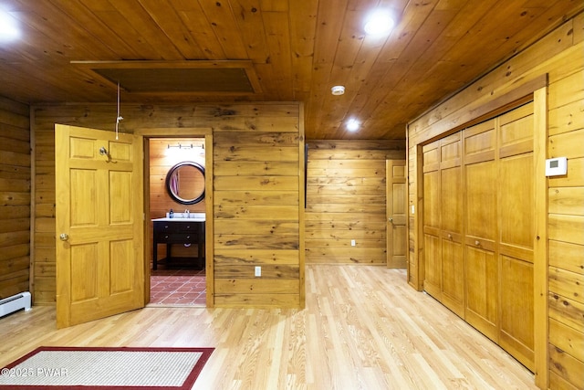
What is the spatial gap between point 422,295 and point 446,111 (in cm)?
223

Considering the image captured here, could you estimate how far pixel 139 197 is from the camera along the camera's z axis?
3025mm

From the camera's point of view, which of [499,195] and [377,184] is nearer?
[499,195]

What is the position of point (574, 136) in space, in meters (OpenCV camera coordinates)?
(1.64, -0.34, 1.59)

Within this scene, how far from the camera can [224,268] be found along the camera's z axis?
309cm

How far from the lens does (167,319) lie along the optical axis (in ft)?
9.19

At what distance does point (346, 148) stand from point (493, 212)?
309 cm

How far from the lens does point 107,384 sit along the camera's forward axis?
5.95 feet

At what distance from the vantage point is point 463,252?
2.76 meters

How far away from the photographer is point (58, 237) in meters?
2.59

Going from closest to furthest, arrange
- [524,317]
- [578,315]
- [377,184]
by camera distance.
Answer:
1. [578,315]
2. [524,317]
3. [377,184]

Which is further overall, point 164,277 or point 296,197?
point 164,277

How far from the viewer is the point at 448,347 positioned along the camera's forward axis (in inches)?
89.0

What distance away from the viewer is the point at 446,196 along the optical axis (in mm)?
3064

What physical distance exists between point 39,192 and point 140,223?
4.09ft

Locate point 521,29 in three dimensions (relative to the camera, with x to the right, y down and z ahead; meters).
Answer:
(1.49, -1.07, 1.78)

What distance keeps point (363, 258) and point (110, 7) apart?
15.9 feet

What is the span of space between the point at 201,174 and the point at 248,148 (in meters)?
2.41

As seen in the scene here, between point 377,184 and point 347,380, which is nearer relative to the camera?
point 347,380

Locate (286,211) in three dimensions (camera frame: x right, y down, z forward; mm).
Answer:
(-57, 186, 3109)

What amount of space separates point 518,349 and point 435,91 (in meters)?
2.35

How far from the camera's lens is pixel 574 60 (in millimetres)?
1603

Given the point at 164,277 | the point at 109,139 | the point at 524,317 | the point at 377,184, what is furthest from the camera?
the point at 377,184
